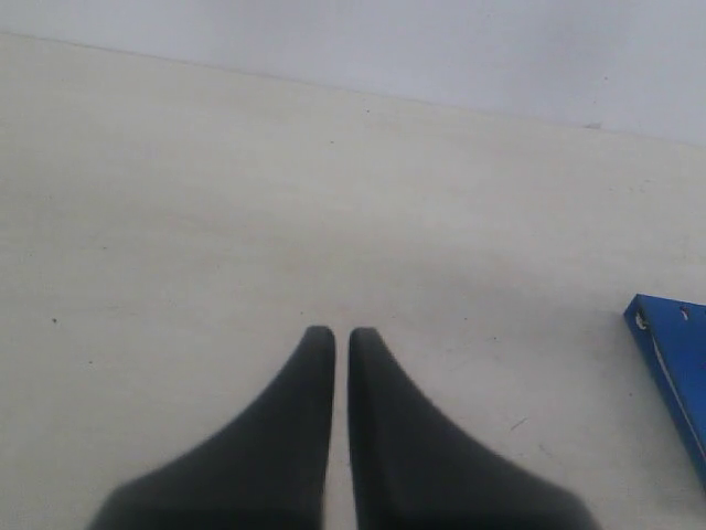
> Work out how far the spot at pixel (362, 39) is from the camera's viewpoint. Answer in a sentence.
The depth is 61.7 centimetres.
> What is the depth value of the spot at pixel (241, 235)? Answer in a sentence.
The camera is 41.0 centimetres from the spot at pixel (241, 235).
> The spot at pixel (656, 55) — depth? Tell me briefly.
Depth: 62.0 centimetres.
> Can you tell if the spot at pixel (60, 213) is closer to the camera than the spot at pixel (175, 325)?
no
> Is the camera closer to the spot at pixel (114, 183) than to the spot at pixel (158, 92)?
yes
